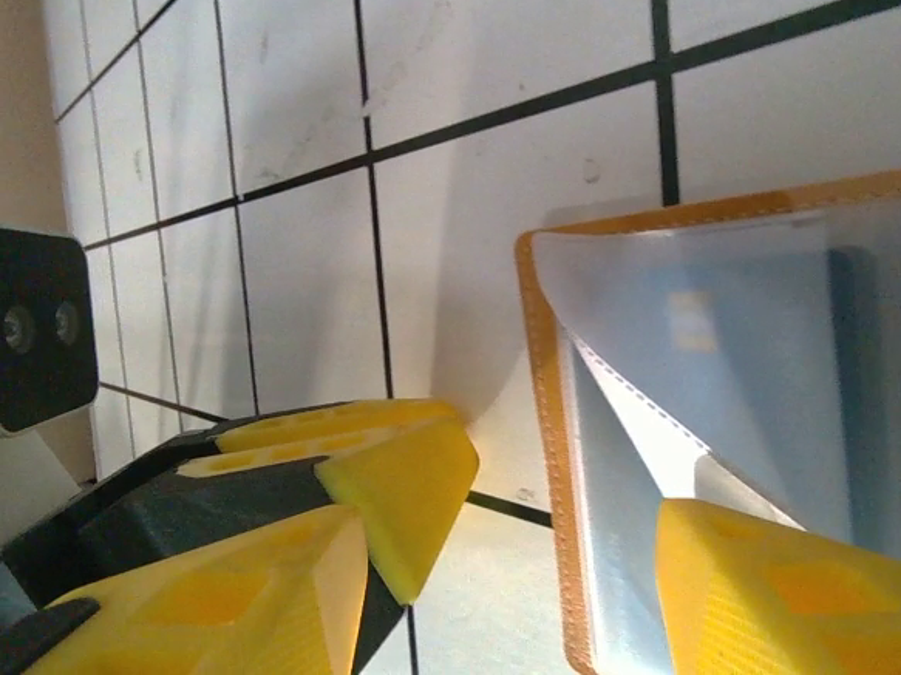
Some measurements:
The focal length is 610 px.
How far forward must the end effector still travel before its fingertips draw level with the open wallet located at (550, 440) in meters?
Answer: Around 0.047 meters
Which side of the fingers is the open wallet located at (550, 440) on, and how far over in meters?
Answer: 0.011 meters right
